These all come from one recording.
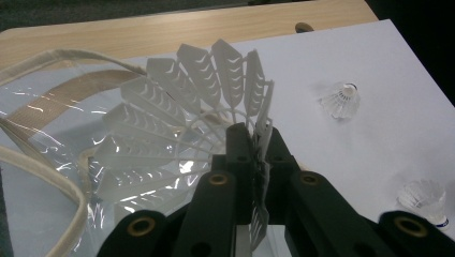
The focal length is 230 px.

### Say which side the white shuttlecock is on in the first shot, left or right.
right

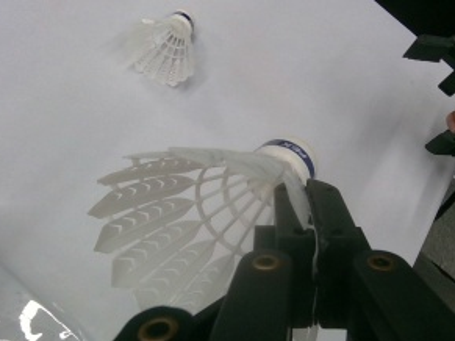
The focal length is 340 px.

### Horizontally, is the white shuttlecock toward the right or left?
left

